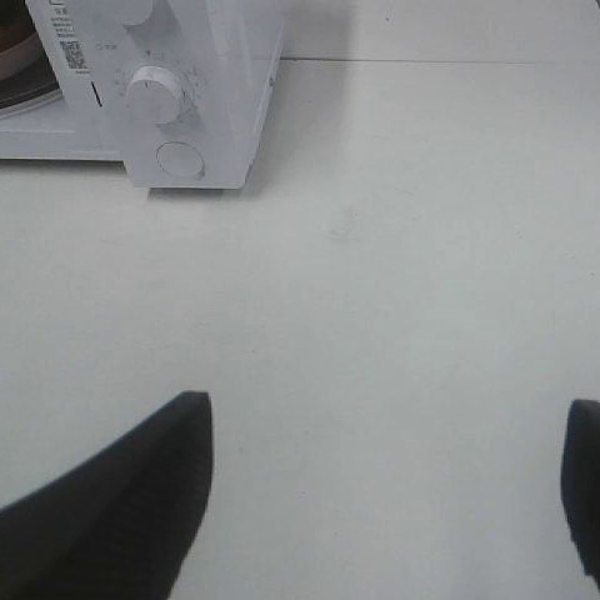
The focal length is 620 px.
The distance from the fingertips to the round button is 43.2 centimetres.
